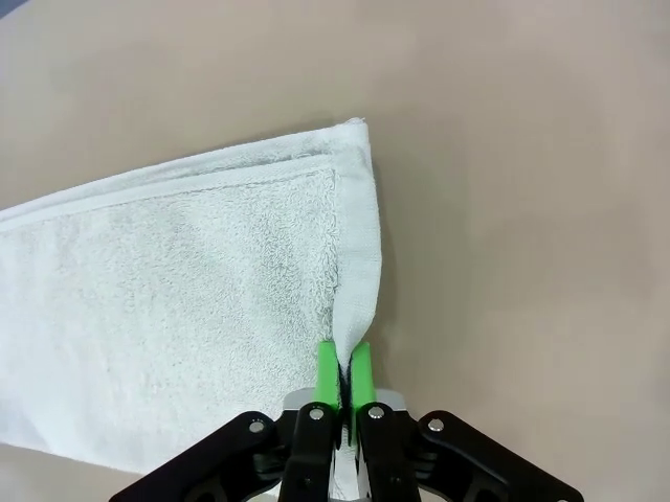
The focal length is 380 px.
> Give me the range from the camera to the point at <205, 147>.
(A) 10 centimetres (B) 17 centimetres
(B)
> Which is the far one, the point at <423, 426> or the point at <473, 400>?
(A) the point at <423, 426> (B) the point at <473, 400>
(B)
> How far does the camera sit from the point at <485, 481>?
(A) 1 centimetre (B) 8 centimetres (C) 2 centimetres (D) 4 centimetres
(B)
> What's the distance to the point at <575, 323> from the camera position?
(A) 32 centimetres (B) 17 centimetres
(B)
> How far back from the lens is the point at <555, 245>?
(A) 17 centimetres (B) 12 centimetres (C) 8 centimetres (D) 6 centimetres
(A)
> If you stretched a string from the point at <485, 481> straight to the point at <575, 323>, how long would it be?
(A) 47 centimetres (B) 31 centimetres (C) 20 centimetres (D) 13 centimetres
(D)
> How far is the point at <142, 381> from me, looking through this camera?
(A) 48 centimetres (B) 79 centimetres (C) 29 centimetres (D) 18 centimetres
(D)
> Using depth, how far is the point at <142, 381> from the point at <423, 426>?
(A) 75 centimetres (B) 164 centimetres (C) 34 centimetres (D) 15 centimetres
(D)
